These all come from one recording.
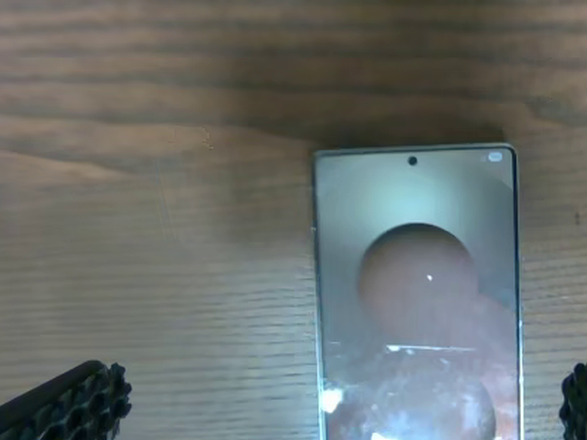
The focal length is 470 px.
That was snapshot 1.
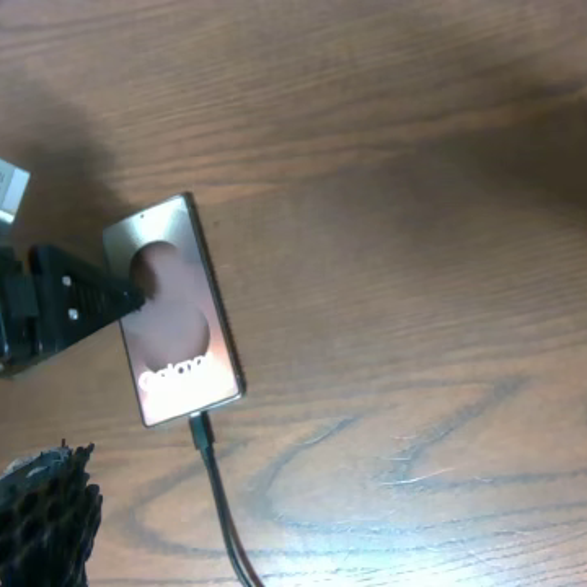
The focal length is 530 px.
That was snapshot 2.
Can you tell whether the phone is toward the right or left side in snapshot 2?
left

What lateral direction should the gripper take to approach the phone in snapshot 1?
right

